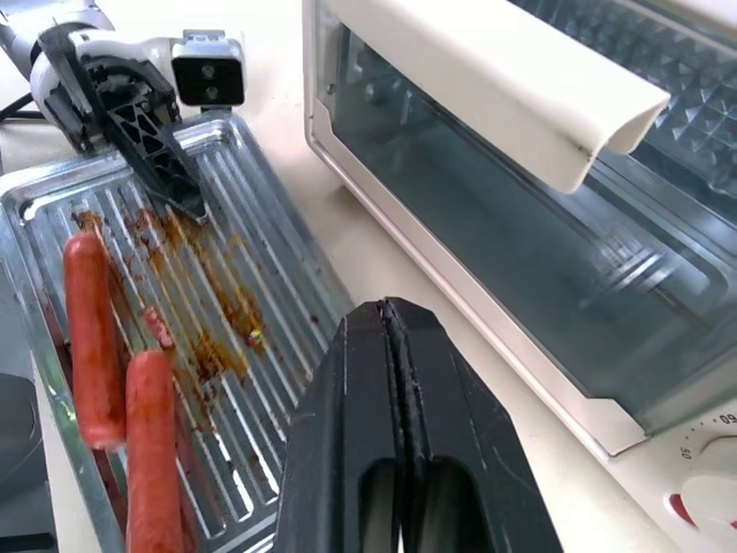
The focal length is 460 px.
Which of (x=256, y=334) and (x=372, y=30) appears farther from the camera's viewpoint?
(x=256, y=334)

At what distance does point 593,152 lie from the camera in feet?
0.344

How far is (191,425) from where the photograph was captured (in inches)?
8.90

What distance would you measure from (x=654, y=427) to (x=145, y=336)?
251 millimetres

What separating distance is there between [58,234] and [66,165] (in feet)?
0.139

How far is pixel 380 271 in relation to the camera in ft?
0.997

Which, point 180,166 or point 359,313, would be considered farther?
point 180,166

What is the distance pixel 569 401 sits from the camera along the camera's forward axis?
22.0 cm

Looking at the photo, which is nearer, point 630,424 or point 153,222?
point 630,424

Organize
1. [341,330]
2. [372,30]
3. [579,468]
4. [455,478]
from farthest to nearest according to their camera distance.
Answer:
[579,468] → [372,30] → [341,330] → [455,478]

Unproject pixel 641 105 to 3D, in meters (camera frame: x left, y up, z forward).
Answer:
(-0.065, 0.040, 0.106)

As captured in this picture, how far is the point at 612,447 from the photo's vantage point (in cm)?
21.0

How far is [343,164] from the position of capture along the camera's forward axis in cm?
30.0

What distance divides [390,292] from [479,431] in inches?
9.20

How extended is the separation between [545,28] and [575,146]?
0.042 m

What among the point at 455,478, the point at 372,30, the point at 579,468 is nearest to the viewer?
the point at 455,478

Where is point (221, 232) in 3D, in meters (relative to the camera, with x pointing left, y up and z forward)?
(0.088, 0.028, 0.283)

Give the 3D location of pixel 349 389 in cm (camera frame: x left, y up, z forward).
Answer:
(0.2, -1.6, 6.5)

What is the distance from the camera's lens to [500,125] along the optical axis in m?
0.123

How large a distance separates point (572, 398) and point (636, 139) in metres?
0.145

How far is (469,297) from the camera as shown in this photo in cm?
24.6

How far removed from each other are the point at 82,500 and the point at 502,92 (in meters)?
0.232

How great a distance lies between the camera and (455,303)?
0.248 meters
